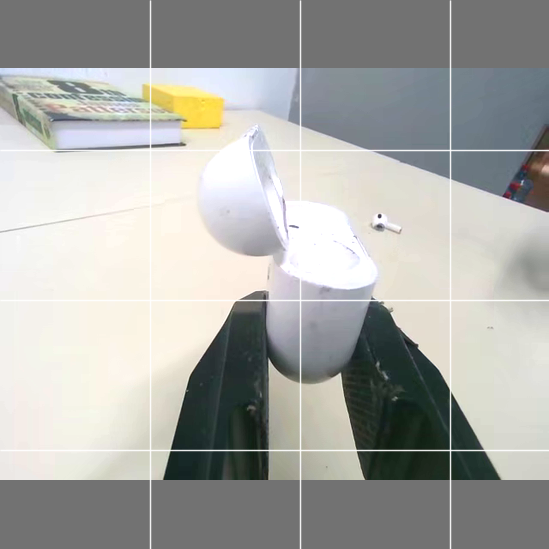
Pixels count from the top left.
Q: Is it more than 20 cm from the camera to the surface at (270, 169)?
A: No.
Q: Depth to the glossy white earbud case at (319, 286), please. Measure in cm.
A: ~6.0 cm.
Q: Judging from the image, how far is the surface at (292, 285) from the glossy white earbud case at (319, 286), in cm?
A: ~0.5 cm.
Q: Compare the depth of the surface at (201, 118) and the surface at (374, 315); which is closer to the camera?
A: The surface at (374, 315).
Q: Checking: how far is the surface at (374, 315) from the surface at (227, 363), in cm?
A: ~3.4 cm.
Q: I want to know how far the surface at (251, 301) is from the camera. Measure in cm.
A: ~8.1 cm.
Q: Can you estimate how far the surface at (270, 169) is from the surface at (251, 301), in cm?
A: ~3.1 cm.
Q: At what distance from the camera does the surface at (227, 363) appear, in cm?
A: ~6.3 cm.
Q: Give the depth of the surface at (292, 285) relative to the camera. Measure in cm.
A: ~6.3 cm.
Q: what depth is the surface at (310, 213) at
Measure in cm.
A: ~7.6 cm.
